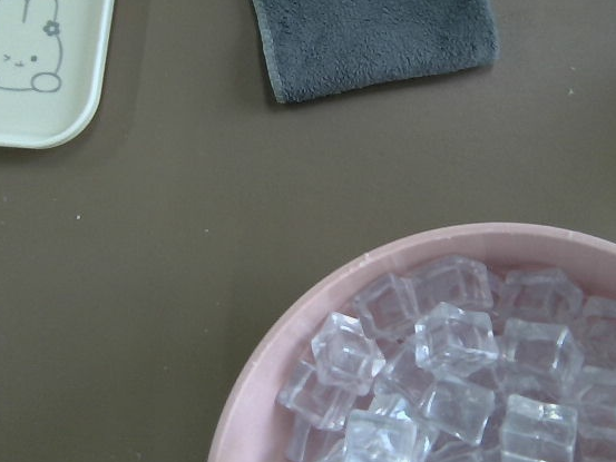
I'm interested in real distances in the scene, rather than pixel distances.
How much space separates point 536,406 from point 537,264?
0.054m

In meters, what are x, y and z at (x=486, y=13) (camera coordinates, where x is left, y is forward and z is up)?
(-0.092, 0.260, 0.112)

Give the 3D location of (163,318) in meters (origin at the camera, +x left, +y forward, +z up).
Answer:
(0.079, 0.284, -0.048)

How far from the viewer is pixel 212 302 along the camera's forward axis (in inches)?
11.09

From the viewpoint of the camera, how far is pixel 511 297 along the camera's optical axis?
0.202 metres

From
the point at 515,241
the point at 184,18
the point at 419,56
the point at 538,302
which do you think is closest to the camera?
the point at 515,241

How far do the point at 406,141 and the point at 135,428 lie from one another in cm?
21.1

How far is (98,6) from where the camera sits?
0.995 feet

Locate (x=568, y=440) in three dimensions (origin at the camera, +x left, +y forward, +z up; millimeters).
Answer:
(-96, 189, -78)

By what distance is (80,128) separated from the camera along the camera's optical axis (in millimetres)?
290

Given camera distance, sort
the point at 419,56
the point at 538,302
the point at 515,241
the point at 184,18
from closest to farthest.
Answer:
1. the point at 515,241
2. the point at 538,302
3. the point at 419,56
4. the point at 184,18

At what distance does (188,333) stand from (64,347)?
0.233 ft

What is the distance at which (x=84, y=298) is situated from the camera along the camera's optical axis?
0.955 feet

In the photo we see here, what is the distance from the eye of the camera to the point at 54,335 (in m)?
0.291

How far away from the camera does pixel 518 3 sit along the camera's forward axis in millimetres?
276

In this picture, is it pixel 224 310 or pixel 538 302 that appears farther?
pixel 224 310

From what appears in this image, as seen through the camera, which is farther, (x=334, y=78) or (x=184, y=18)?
(x=184, y=18)

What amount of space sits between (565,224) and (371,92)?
124 millimetres

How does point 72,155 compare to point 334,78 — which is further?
point 72,155

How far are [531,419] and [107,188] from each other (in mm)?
242

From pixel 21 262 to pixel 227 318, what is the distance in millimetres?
124

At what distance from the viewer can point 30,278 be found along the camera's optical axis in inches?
11.66

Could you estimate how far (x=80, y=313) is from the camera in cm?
29.0
